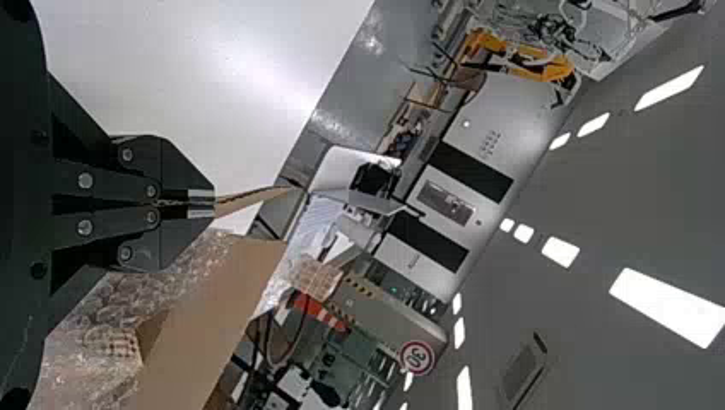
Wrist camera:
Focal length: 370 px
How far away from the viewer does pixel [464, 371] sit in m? approximately 5.78 meters
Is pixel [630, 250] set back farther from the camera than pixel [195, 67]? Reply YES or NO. YES
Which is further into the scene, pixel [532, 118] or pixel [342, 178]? pixel [532, 118]
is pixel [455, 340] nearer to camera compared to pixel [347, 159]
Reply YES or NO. NO
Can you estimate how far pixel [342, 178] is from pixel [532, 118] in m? approximately 10.14 meters
